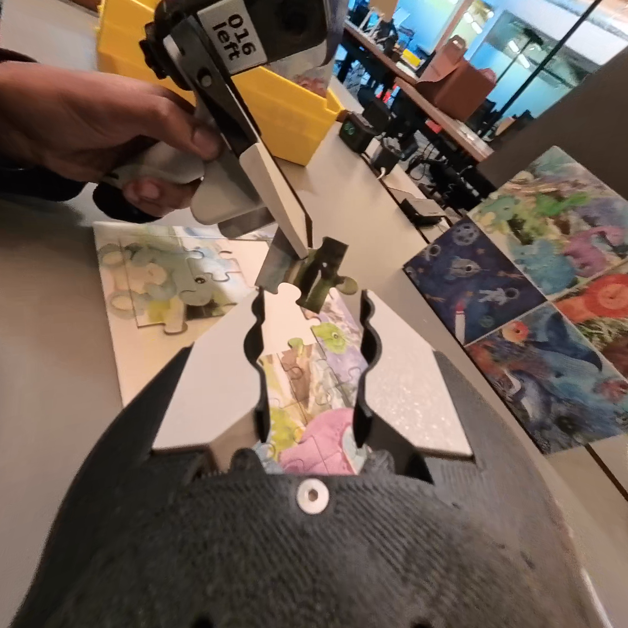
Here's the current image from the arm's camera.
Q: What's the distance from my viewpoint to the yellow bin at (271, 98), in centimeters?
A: 35.1
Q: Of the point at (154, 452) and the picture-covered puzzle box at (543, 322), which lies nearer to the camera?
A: point at (154, 452)
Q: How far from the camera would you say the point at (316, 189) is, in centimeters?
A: 43.3
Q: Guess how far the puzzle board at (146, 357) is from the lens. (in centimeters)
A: 18.0
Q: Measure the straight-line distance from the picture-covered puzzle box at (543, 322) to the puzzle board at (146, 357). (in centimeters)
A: 41.7
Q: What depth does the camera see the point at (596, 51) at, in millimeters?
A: 3790
